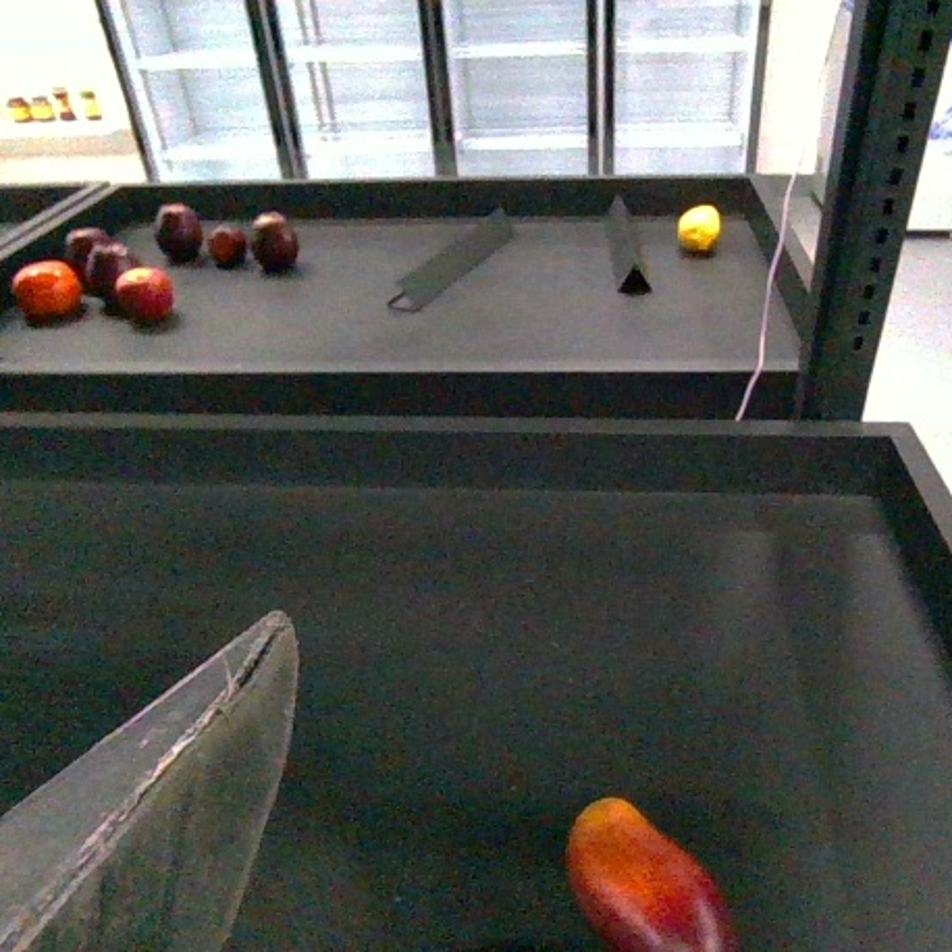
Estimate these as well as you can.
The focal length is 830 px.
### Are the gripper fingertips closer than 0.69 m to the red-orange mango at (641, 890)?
yes

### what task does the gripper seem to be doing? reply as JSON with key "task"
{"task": "picking or placing produce on a store shelf"}

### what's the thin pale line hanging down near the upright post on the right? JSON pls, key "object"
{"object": "cable or cord"}

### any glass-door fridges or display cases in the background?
Yes, along the back

